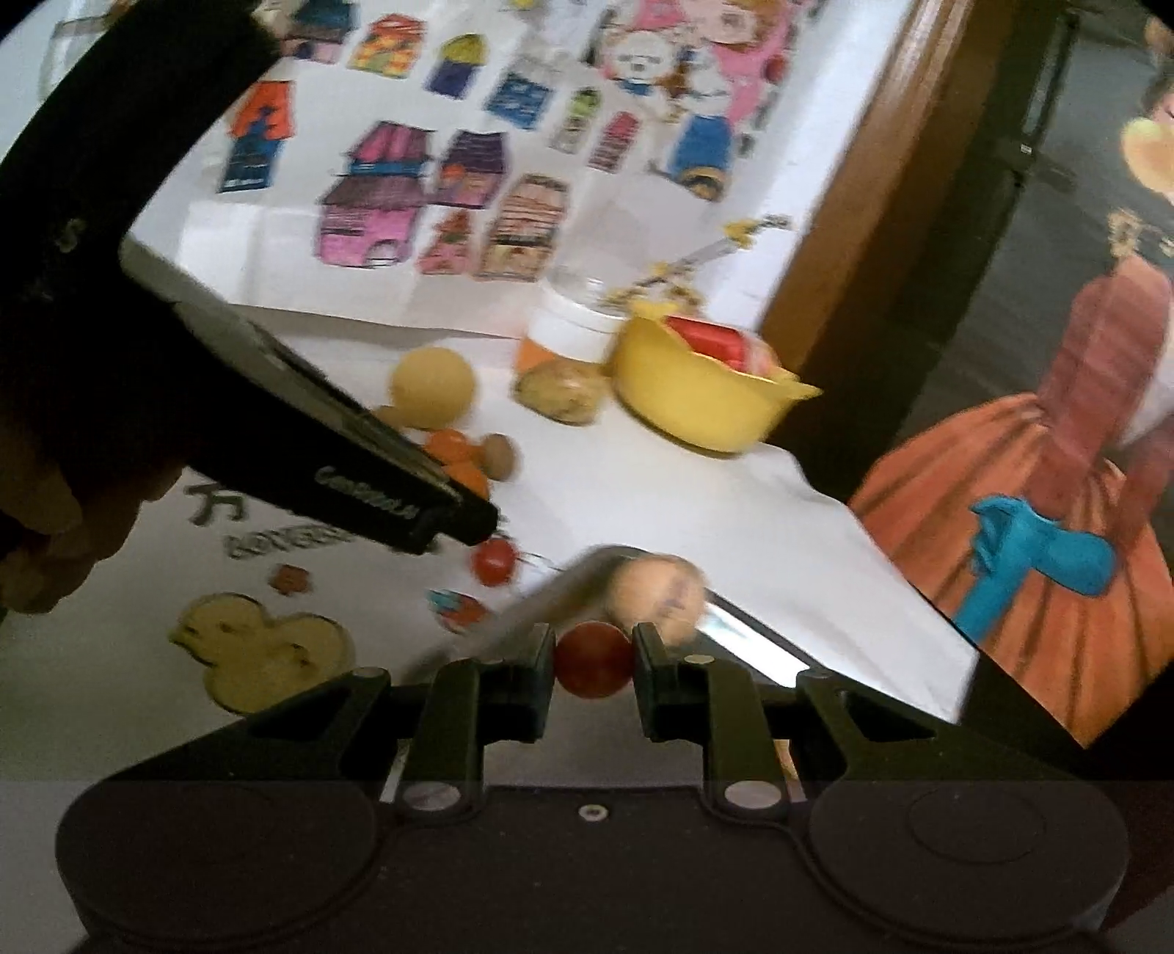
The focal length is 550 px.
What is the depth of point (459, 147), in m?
0.322
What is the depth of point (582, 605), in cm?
27.4
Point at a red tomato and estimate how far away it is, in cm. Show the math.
Pixel: (593, 654)
Edges: (593, 621), (593, 698)
Size in pixels = 698 - 621 = 77 px
Real size ≈ 2.1 cm
Depth = focal length * real size / size in pixels = 550 * 2.1 / 77 = 15.0 cm
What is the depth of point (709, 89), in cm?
42.1
